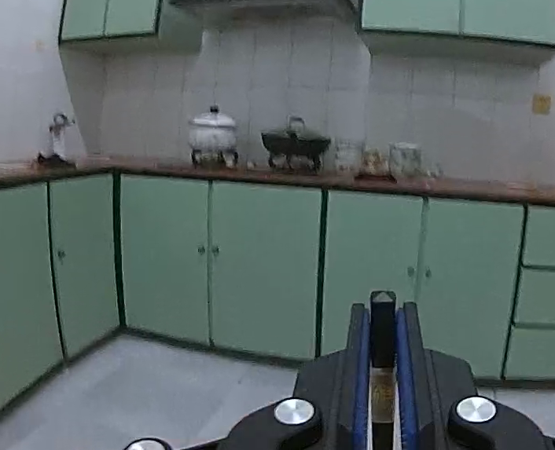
Operator: i need the depth for the spot at pixel (76, 58)
Robot: 2.32 m
Operator: camera to the spot at pixel (313, 422) distance pls
Robot: 0.08 m
Operator: The spot at pixel (116, 342) nearer to the lens than the spot at pixel (365, 177)?
Robot: no
Operator: What's the camera depth reading for the spot at pixel (340, 194)?
Robot: 1.72 m
Operator: Camera distance of the spot at pixel (339, 91)?
Robot: 2.18 m
Operator: If I'm looking through this camera, how far away is the spot at pixel (11, 300)?
Robot: 1.44 m
